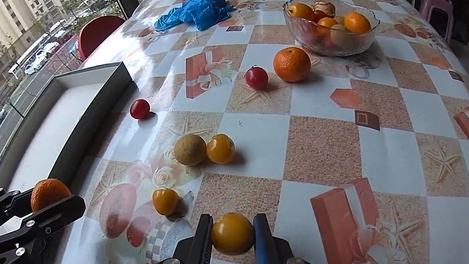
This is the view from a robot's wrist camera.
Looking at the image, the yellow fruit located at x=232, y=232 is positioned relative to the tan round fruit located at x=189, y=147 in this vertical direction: down.
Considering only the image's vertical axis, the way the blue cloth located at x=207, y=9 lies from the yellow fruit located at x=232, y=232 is up.
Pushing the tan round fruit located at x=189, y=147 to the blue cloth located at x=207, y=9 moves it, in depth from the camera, farther
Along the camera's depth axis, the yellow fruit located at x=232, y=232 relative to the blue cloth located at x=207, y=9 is closer.
